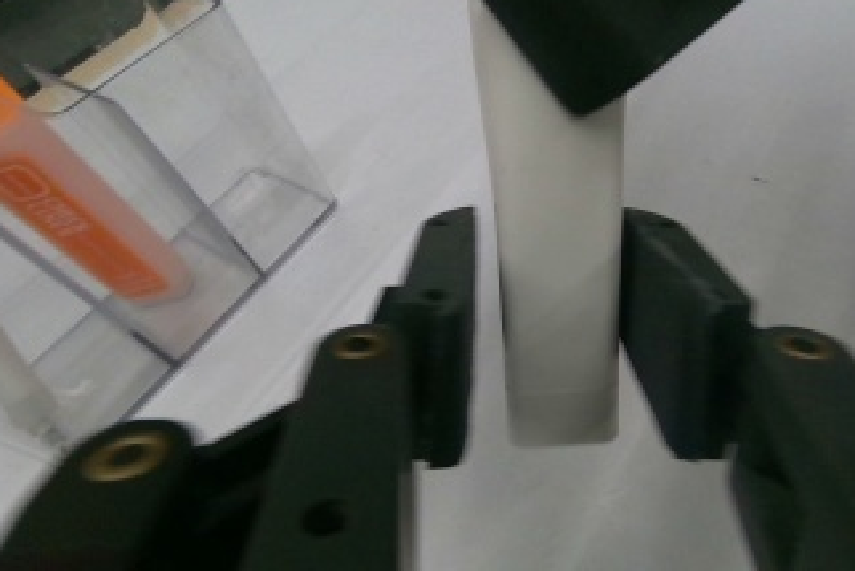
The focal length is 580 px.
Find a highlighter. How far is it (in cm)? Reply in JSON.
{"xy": [9, 152], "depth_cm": 13.6}
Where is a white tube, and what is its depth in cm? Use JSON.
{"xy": [550, 150], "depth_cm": 8.0}
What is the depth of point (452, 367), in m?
0.075
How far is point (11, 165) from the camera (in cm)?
13.8
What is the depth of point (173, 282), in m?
0.183
